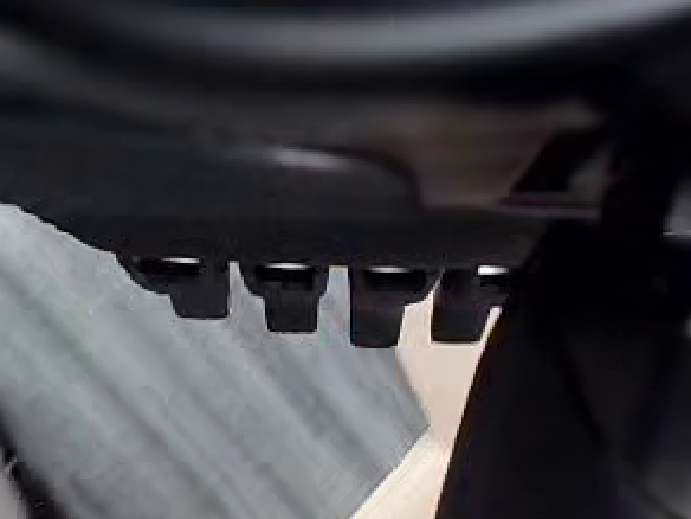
The distance between the lens and the spot at [107, 169] is 6.3cm.
The distance between the lens and the spot at [528, 487] is 5.3cm.
The image puts the spot at [427, 453] at a depth of 66.9cm.
The estimated depth of the spot at [48, 456] from the camera is 53.8cm.
Seen from the camera, the spot at [74, 311] lies at a depth of 57.1cm.
The depth of the spot at [325, 482] is 65.4cm.
Taking depth into account, the spot at [74, 311] and the spot at [48, 456] are 11.6cm apart.
The camera sees the spot at [462, 463] at a depth of 6.6cm.
